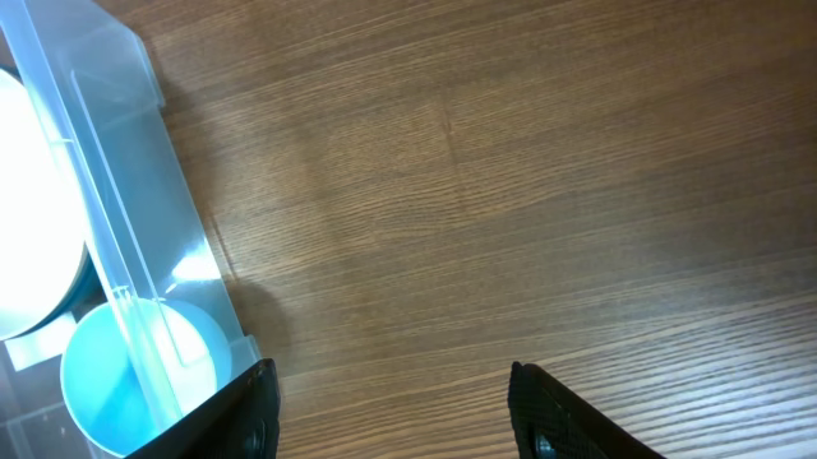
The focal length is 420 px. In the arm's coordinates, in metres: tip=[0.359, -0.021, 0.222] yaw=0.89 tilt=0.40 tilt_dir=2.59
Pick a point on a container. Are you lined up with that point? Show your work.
Container: at (78, 52)
Where the gripper would land: (423, 263)
Error right in the image: about -0.208 m
Error up in the image: about 0.136 m
Image right, in the arm's axes = (cos(yaw), sin(yaw)) = (cos(0.89), sin(0.89)) = (0.629, 0.777)
Image up, in the arm's axes = (-sin(yaw), cos(yaw)) = (-0.777, 0.629)
Move = error right * image right + error up * image up = -0.208 * (0.629, 0.777) + 0.136 * (-0.777, 0.629) = (-0.237, -0.076) m
New position = tip + move = (0.359, -0.021) + (-0.237, -0.076) = (0.122, -0.097) m
Length of the move = sqrt((-0.237)^2 + (-0.076)^2) = 0.249 m
Lined up (within 0.02 m)? 0.249 >= 0.02, so no
